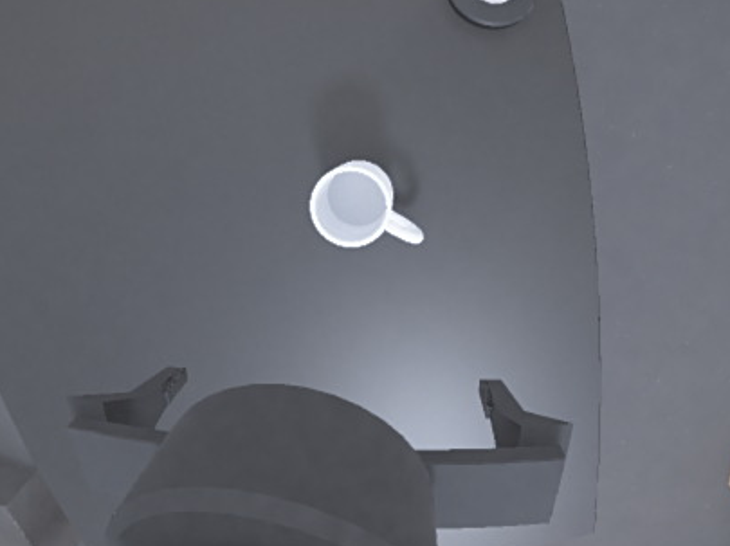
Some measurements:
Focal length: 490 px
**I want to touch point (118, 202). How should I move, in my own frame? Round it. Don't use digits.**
left: twenty-nine centimetres / up: two centimetres / forward: thirty-three centimetres

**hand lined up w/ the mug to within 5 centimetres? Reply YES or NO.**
YES

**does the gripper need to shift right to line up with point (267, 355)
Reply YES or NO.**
NO

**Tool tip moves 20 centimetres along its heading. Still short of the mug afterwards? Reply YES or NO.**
YES

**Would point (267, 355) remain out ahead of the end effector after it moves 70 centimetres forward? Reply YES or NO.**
NO

